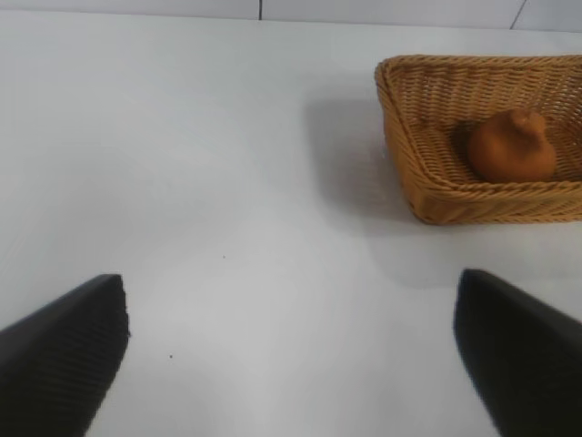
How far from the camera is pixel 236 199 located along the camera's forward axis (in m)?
0.460

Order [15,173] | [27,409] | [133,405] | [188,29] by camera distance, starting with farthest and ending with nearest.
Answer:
[188,29]
[15,173]
[133,405]
[27,409]

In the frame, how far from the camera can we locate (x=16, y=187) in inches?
17.48

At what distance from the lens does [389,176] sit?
50.2cm

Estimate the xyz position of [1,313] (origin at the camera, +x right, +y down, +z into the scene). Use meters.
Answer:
(-0.227, 0.082, 0.364)

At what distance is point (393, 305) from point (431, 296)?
3.7 cm

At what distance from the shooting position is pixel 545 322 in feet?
0.296

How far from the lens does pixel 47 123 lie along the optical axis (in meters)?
0.501

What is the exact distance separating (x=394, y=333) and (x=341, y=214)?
0.128m

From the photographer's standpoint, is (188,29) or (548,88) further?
(188,29)

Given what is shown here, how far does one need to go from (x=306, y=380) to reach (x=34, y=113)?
1.314 feet

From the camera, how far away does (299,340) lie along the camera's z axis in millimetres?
372

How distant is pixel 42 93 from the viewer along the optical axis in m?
0.529

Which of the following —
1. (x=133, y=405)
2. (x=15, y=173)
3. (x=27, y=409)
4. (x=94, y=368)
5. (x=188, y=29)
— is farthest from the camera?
(x=188, y=29)

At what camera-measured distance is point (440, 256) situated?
438 mm

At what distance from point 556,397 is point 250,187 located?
0.403m

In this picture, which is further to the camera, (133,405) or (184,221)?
(184,221)

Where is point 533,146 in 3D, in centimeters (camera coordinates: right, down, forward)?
(23.9, -6.1, 47.7)

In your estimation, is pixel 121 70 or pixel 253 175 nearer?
pixel 253 175

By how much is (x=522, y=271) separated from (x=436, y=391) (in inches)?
5.96

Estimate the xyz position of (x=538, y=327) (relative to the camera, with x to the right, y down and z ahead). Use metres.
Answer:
(0.046, 0.023, 0.089)

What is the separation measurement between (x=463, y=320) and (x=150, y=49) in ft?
1.901

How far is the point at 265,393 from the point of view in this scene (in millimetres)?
343
